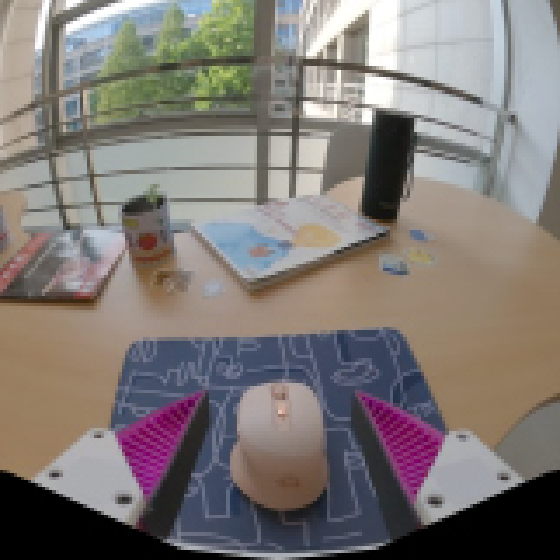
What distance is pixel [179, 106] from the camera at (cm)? 150.5 centimetres
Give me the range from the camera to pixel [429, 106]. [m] 1.458 metres
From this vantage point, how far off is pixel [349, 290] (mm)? 391 millimetres
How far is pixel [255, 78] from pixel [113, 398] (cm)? 165.4 centimetres
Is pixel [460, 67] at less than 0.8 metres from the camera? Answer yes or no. no
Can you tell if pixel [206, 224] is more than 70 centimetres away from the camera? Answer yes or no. no
